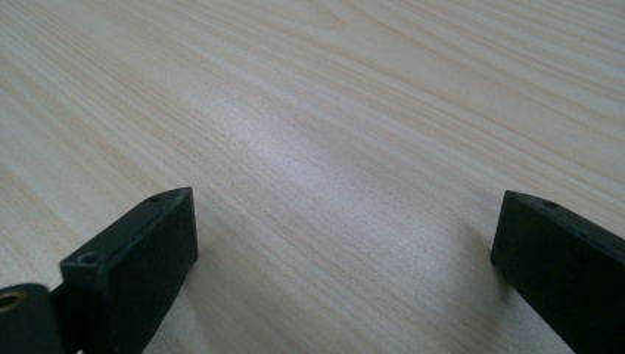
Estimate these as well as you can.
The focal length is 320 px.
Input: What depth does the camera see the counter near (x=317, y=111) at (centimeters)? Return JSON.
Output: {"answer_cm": 12.5}
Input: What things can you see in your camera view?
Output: two dark gripper fingers, a wood-grain surface
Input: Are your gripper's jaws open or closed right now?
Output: open
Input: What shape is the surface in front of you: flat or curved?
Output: The surface is flat.
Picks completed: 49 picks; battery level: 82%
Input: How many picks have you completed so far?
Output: I have completed 49 picks so far.
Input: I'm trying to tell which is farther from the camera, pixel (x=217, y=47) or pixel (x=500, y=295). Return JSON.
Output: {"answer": "pixel (x=217, y=47)"}
